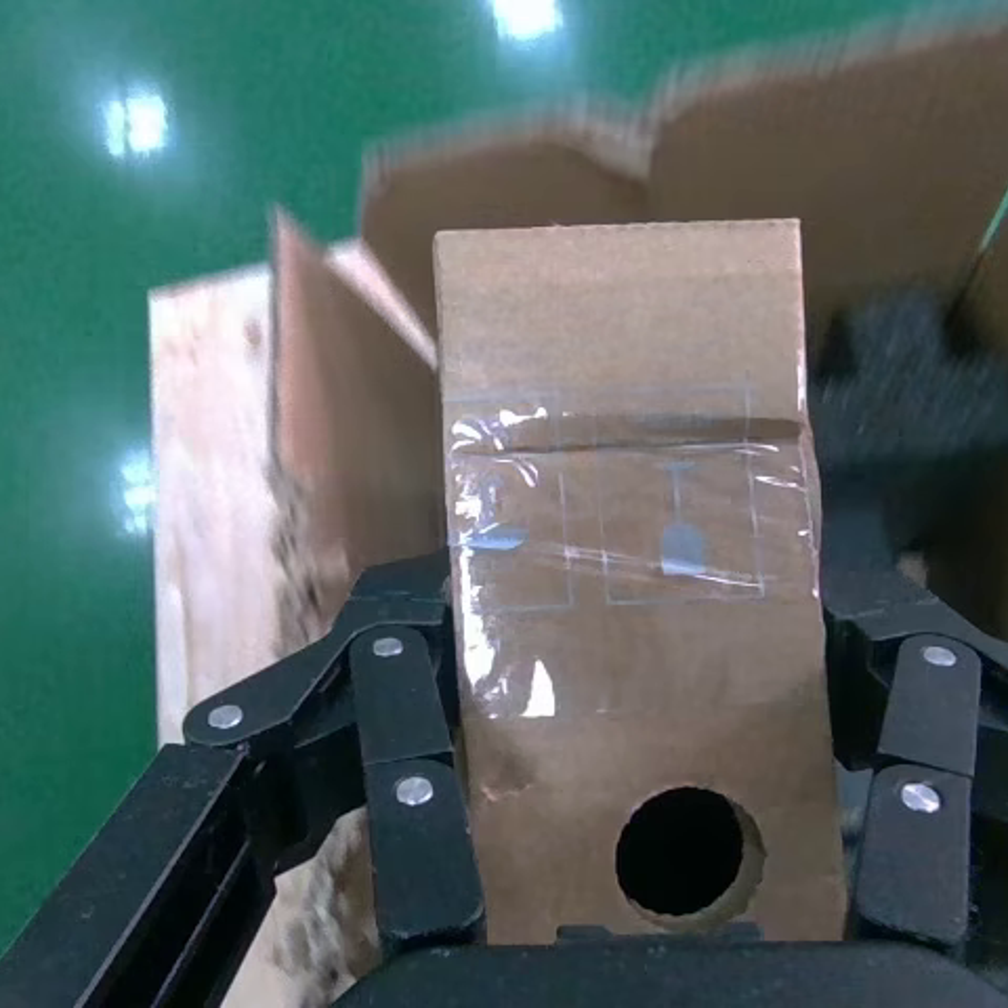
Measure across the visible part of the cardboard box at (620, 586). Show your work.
True size: about 5.3 cm
Edge pixels: (457, 598), (815, 573)
Size in pixels = sqrt((815 - 457)^2 + (598 - 573)^2) = 359 px
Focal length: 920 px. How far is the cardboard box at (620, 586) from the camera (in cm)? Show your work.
Depth = focal length * true size / size in pixels = 920 * 5.3 / 359 = 13.6 cm
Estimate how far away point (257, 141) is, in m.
0.598
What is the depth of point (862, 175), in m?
0.345
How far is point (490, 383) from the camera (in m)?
0.138
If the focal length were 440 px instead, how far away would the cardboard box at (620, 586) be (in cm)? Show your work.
Depth = focal length * true size / size in pixels = 440 * 5.3 / 359 = 6.5 cm
